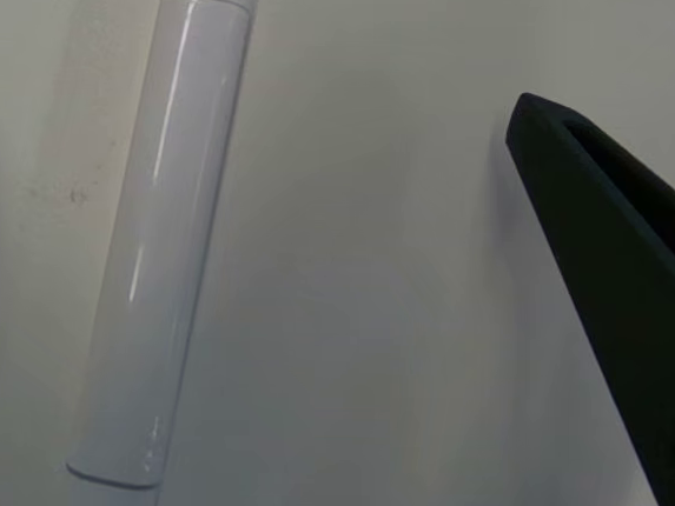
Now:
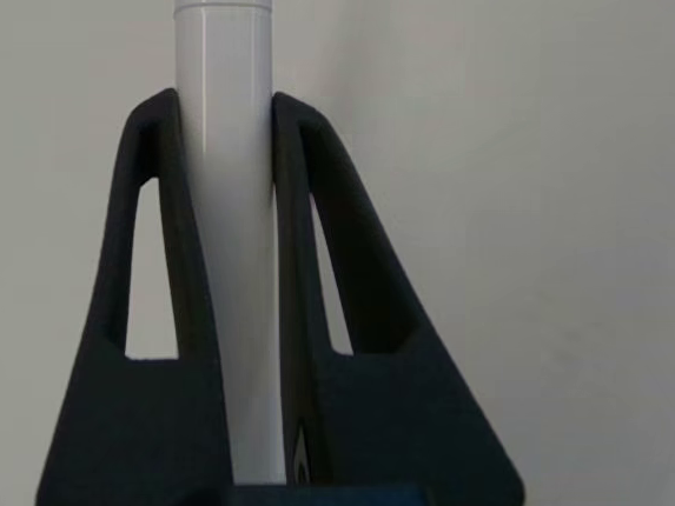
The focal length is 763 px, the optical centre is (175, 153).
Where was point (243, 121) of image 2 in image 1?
moved
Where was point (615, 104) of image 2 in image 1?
out of view
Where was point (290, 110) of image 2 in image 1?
on the gripper
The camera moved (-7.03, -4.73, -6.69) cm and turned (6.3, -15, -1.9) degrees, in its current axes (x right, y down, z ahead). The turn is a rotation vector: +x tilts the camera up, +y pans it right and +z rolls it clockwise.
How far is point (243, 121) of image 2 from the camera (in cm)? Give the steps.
In image 1: it moved, so can't triangulate
Depth ≈ 12.5 cm
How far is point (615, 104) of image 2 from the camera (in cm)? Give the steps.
In image 1: out of view, so can't triangulate
Depth ≈ 21.3 cm
